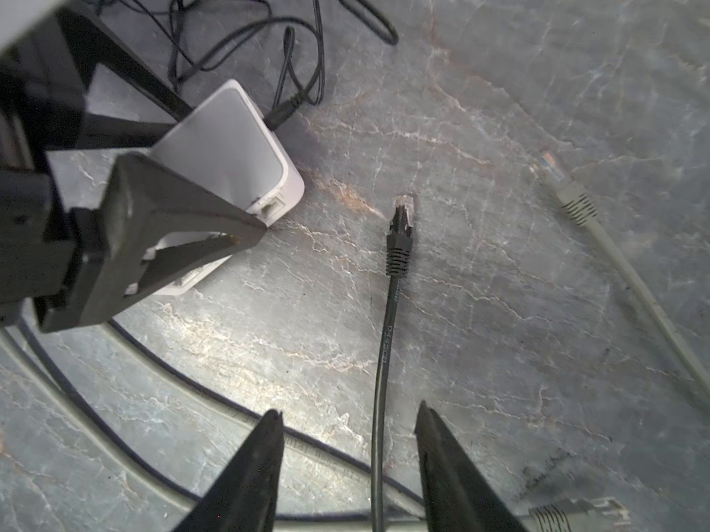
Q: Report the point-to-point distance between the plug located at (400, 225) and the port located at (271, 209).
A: 72mm
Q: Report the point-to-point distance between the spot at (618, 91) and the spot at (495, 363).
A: 166mm
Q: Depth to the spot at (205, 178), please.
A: 153mm
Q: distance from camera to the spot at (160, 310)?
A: 185mm
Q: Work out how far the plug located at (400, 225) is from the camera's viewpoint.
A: 171mm
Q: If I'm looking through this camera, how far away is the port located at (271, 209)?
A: 156mm
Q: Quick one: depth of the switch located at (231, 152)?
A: 151mm
